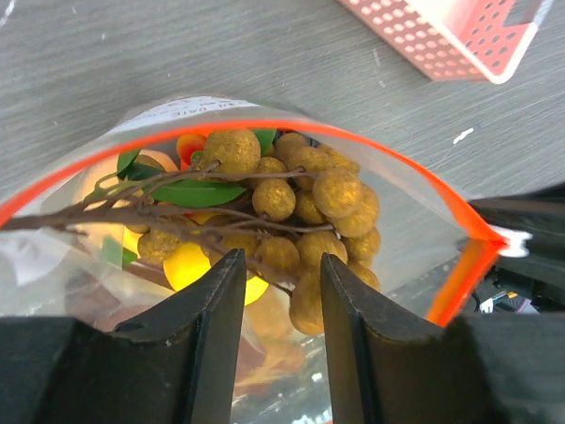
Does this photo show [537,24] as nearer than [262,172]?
No

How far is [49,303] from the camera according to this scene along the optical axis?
30.8 centimetres

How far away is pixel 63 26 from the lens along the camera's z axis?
0.906ft

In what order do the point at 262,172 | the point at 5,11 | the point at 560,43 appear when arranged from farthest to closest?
the point at 560,43, the point at 5,11, the point at 262,172

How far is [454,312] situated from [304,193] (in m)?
0.085

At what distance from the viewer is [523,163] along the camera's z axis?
48.2 cm

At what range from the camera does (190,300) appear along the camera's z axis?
0.094 metres

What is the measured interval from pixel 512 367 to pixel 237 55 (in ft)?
1.100

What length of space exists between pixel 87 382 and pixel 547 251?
0.156 metres

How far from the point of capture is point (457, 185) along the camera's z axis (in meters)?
0.449

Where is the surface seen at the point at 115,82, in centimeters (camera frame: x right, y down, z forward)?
(-13.5, -10.4, 29.6)

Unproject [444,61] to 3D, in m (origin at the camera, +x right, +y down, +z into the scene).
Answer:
(0.154, -0.143, 0.343)

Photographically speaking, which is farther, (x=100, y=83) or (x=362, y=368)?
(x=100, y=83)

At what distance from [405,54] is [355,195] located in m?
0.280

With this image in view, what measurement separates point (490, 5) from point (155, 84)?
1.154ft

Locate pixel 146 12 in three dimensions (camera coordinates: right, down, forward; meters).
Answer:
(-0.109, -0.159, 0.293)

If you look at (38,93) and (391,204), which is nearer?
(38,93)

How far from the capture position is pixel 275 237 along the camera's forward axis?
17.2cm

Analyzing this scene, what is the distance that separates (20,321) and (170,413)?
37mm

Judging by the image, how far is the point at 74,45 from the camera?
281 mm

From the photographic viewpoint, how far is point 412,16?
30.3 cm

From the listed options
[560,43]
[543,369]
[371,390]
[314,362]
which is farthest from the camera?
[560,43]

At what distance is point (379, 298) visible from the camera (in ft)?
0.310
